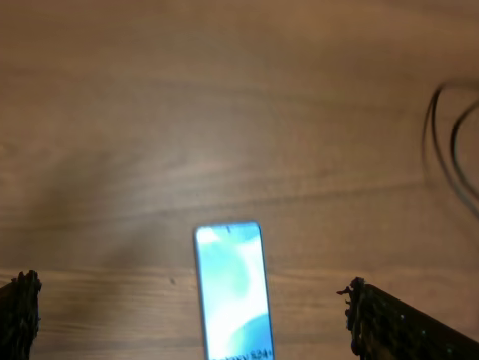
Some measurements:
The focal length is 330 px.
How far forward along the gripper's axis does the phone at pixel 232,283 sit relative to the gripper's fingertips? I need it in cm. Format: JSON
=> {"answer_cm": 20.1}
Relative to the gripper, how far over to the left or right is the phone at pixel 232,283? I need it in cm. Format: JSON Count right as positive.
=> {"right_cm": 4.0}
